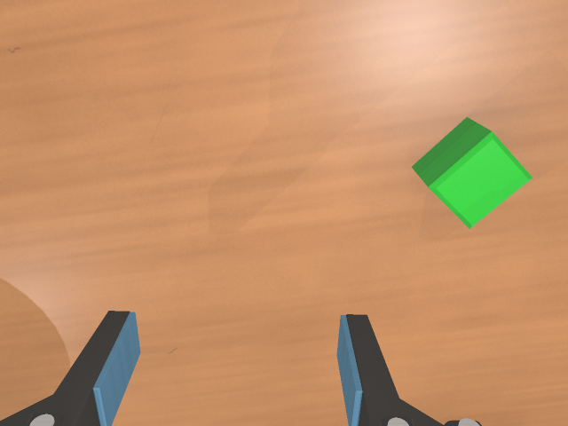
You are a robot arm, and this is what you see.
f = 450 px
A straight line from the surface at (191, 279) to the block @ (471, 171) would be 0.100m long.
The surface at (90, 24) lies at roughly 0.128m from the camera.
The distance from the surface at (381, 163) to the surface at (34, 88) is 0.108m.
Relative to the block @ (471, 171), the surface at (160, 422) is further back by 0.067m.
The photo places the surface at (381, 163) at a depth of 0.145m.
